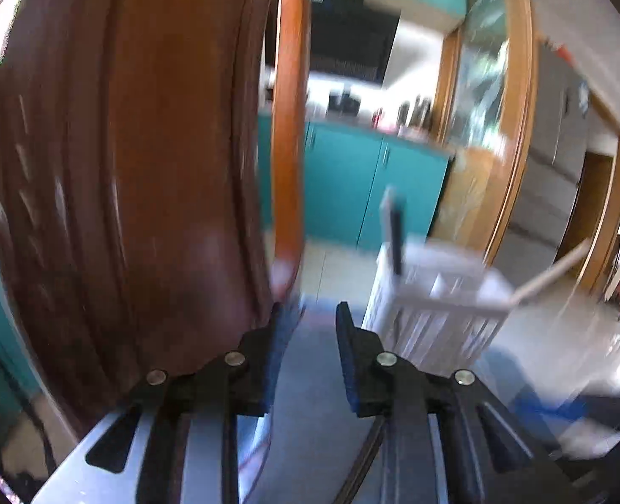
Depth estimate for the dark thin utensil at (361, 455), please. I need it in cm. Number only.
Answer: 18.7
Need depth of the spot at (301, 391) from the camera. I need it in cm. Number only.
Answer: 24.6
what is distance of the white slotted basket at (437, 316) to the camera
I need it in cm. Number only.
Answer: 17.8
